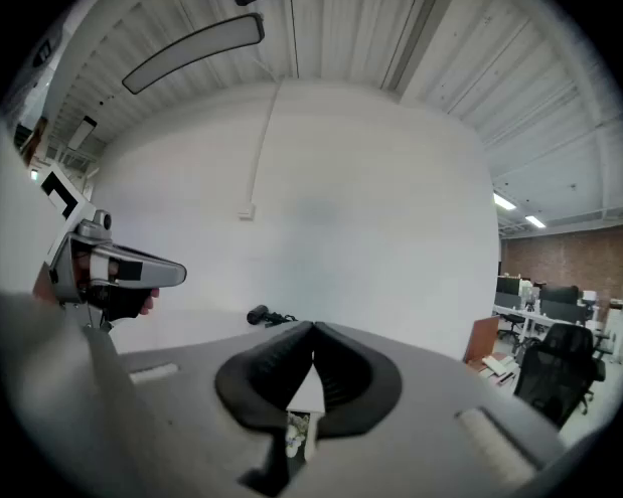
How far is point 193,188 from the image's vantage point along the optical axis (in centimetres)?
84.0

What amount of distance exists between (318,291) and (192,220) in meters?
0.90

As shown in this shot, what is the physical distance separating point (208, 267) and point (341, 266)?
2.557ft

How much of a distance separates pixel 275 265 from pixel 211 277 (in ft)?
1.34

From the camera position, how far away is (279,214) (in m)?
0.82

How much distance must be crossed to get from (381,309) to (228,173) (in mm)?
1237

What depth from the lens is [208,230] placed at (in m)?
0.82

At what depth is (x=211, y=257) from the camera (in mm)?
815

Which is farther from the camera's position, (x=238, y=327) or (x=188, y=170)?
(x=188, y=170)

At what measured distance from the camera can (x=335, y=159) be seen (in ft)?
2.73

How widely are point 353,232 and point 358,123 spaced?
793 mm

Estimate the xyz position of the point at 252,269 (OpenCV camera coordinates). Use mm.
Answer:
(-329, 112, 807)

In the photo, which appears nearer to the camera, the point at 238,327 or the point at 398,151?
the point at 238,327

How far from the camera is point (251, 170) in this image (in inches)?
32.88

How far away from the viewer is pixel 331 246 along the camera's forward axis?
0.81m

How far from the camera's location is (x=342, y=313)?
2.569 feet

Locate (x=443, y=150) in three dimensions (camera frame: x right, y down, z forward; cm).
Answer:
(102.8, -77.5, 82.6)

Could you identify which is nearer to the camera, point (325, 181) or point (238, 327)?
point (238, 327)

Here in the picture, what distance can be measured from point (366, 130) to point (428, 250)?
0.89 m

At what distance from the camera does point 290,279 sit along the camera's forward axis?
0.80 metres

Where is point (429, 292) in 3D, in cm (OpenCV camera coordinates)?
(72.9, 27.1, 77.9)
